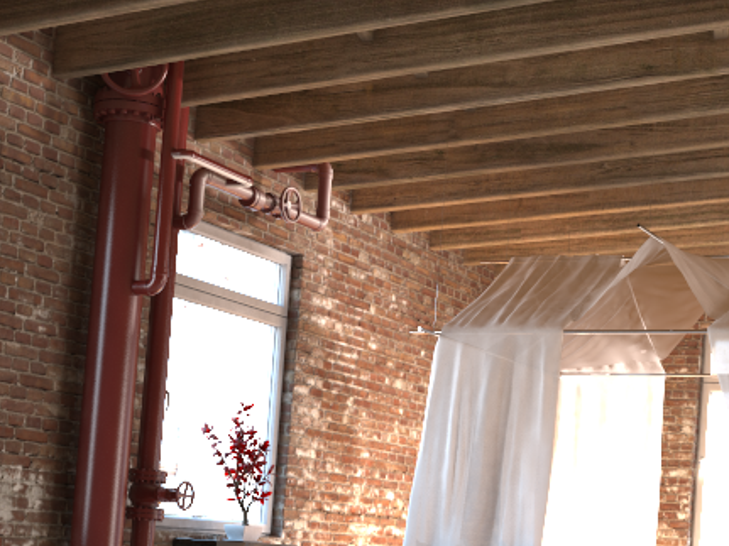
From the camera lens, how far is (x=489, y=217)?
1032cm

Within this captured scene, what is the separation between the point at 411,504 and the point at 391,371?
8.32ft

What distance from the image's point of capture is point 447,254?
1145 centimetres

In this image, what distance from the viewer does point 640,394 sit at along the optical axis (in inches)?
379

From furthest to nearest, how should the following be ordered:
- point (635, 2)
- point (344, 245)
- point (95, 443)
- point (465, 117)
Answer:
point (344, 245) > point (465, 117) > point (95, 443) > point (635, 2)

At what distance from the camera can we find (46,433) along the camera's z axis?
7537mm

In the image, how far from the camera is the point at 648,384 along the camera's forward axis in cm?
962

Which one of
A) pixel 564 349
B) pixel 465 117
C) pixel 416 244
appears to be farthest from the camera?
pixel 416 244

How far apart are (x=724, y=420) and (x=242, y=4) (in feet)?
18.6

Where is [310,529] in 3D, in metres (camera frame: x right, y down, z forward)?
(-0.35, 1.67, 9.65)

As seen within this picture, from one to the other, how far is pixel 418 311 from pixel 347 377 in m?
1.14

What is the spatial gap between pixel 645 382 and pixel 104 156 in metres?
3.85

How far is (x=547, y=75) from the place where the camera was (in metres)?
7.67

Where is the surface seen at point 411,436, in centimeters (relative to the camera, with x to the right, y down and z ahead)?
(35, 120, 1089)

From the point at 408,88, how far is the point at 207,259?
169 cm

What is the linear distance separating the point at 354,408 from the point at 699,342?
9.45 feet

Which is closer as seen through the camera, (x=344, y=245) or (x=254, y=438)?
(x=254, y=438)

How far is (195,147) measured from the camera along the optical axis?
8702mm

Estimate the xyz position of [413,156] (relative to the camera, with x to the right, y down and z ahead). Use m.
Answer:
(0.30, -0.71, 9.34)

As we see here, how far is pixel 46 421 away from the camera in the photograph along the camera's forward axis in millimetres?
7535

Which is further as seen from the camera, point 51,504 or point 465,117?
point 465,117

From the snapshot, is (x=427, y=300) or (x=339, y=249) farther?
(x=427, y=300)

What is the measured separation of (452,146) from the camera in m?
8.62
